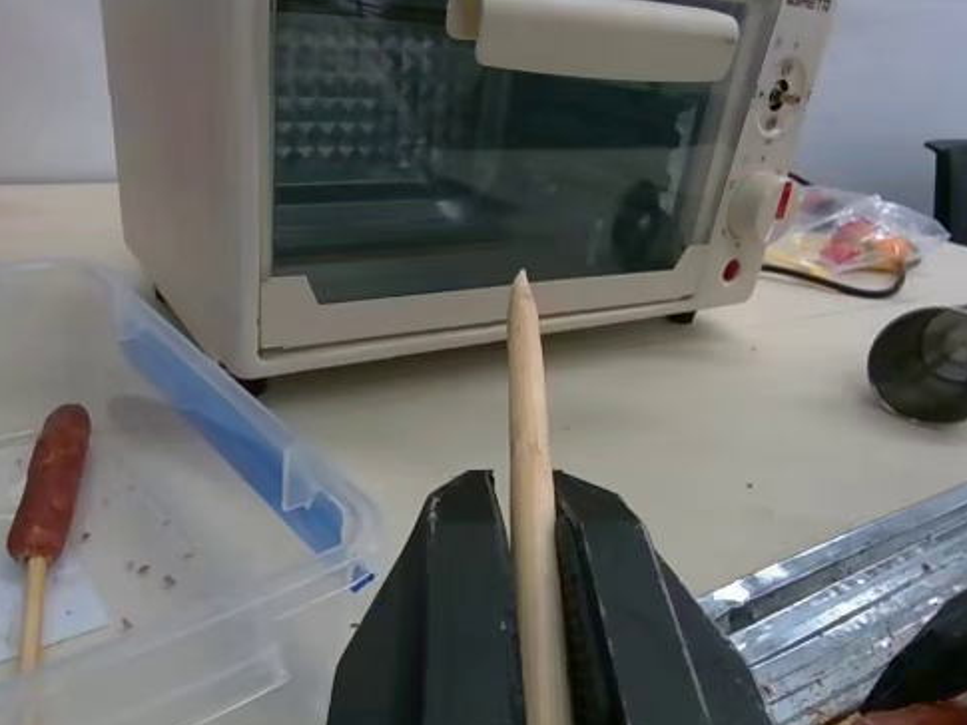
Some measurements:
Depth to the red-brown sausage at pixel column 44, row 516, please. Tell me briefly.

The red-brown sausage at pixel column 44, row 516 sits 24 cm from the camera.

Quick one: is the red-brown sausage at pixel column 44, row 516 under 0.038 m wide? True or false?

True.

